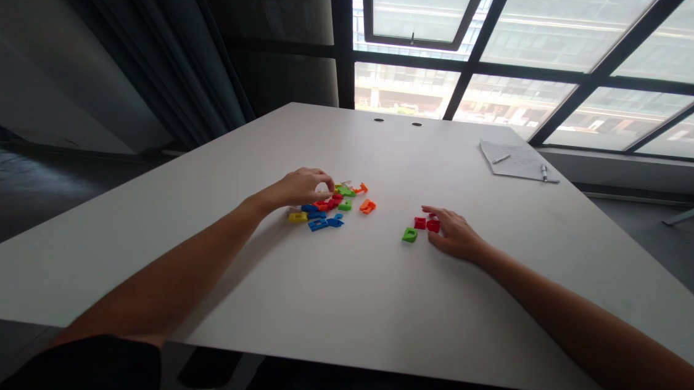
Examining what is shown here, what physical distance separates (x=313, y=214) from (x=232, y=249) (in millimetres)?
163

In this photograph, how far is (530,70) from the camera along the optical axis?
41.13 inches

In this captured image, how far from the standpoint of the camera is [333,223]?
420mm

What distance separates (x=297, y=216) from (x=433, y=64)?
145.3 centimetres

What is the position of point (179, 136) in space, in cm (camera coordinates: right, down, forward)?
(-141.6, -67.2, 195.5)

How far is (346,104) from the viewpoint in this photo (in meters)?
1.536

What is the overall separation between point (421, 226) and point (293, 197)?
0.271 m

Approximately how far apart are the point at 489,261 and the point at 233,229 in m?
0.413

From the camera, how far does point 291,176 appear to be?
387 millimetres

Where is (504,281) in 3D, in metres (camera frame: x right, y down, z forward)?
(0.257, 0.189, 0.274)

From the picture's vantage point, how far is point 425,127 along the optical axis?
3.146 ft

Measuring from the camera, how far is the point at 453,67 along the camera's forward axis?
3.699ft

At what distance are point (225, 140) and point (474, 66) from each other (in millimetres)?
1516

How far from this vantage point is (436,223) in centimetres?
40.9

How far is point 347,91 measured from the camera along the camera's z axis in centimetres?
146.8

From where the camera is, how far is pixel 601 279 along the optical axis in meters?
0.299

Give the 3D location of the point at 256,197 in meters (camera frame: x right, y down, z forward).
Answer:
(-0.139, 0.006, 0.335)
